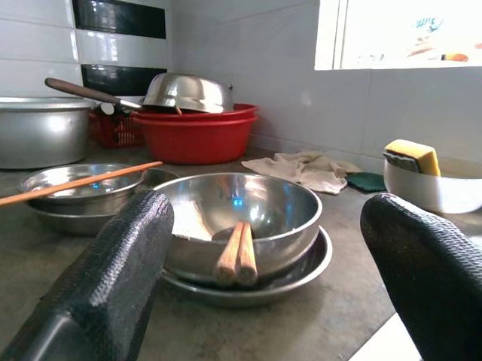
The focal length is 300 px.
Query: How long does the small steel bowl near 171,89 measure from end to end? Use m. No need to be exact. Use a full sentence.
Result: The length of the small steel bowl near 171,89 is about 0.17 meters.
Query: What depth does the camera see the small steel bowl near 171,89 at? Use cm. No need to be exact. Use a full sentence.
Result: The depth of the small steel bowl near 171,89 is 61 centimeters.
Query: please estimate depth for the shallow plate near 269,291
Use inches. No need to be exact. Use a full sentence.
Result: The distance between the lens and the shallow plate near 269,291 is 8 inches.
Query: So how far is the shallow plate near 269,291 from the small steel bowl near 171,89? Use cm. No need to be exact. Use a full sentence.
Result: From the shallow plate near 269,291 to the small steel bowl near 171,89 it is 51 centimeters.
